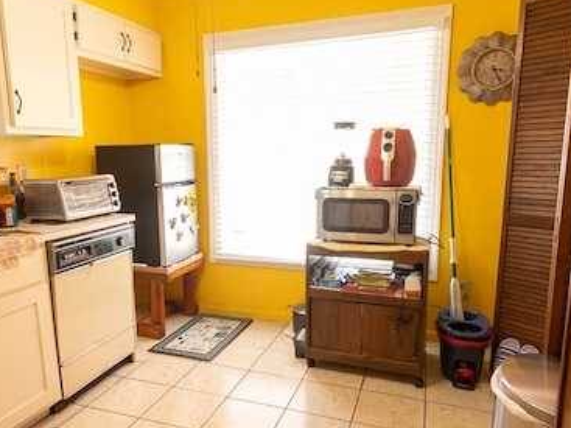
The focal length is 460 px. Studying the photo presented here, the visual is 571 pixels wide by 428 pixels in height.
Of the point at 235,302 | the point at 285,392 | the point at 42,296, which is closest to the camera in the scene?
the point at 42,296

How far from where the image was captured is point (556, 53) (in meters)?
2.30

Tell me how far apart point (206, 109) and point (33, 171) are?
1.34 m

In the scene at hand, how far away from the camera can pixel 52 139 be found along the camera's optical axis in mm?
2831

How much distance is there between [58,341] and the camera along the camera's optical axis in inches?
84.6

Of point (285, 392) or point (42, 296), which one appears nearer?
point (42, 296)

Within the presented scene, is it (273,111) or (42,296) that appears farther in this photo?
(273,111)

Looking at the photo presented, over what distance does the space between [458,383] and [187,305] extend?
205 cm

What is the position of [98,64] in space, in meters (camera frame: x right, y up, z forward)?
(-1.28, 1.01, 3.03)

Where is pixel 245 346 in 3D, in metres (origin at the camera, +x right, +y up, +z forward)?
(-0.29, -0.92, 3.09)

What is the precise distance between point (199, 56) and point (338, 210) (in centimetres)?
167

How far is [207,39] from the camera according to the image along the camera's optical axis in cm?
342

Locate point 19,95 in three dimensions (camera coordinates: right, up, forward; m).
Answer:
(-1.37, 0.61, 2.24)

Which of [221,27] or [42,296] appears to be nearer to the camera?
[42,296]

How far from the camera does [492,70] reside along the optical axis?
2.92 meters

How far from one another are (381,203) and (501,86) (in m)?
1.05

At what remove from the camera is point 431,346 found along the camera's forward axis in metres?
3.17

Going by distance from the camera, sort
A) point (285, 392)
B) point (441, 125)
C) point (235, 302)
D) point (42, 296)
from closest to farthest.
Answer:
1. point (42, 296)
2. point (285, 392)
3. point (441, 125)
4. point (235, 302)

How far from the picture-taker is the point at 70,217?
7.64ft

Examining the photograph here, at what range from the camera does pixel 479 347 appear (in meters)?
2.59

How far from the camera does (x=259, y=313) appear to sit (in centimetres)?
359

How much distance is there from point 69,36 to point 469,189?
8.55 feet

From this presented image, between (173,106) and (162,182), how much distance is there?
822mm
